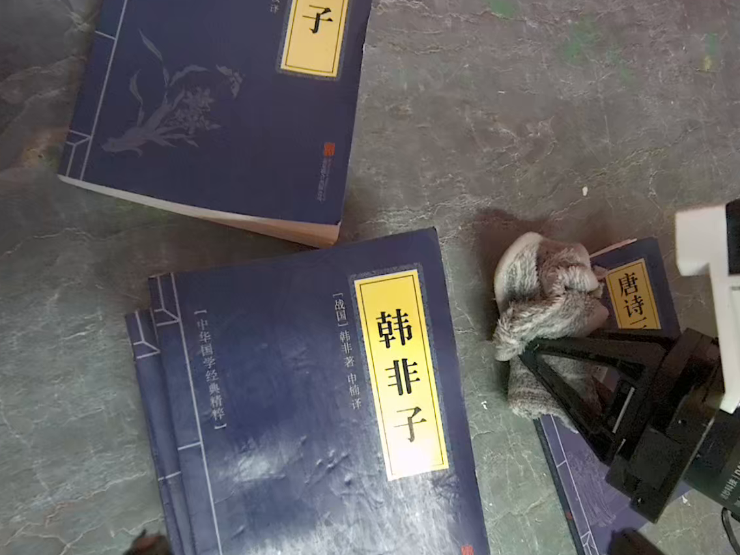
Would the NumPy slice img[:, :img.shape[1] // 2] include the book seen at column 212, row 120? yes
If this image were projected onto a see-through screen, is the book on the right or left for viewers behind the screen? right
